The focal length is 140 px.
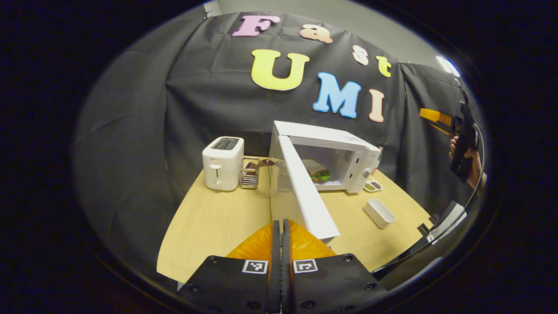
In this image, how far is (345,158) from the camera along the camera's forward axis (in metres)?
0.591

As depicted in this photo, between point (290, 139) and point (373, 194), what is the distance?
22.94 inches

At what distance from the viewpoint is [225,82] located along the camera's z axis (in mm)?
606

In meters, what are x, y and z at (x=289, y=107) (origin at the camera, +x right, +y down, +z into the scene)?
(0.059, -0.345, 0.759)

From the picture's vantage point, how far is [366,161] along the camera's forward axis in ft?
1.659

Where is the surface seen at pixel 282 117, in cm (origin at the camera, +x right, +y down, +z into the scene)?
(1.6, -27.7, 77.4)

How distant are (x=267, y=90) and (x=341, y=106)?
0.511 meters

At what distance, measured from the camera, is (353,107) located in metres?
0.833

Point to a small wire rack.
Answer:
(250, 173)

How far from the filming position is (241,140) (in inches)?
24.69

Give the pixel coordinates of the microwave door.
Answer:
(305, 192)

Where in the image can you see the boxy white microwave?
[348,150]

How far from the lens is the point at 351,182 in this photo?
591 mm

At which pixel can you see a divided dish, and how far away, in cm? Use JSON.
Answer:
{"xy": [372, 186], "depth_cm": 66.9}

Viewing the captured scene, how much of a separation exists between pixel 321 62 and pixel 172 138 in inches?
42.57

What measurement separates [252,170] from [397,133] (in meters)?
1.345

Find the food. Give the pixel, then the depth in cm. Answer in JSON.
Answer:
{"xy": [316, 172], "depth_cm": 63.1}

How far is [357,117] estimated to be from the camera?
867mm

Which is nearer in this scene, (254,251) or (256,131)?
(254,251)

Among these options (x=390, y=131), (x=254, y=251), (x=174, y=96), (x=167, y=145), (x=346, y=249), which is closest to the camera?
(x=254, y=251)

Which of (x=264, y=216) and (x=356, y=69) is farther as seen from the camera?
(x=356, y=69)

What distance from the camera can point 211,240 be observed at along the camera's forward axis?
11.78 inches

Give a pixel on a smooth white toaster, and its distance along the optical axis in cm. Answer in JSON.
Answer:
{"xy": [221, 162], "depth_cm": 45.4}
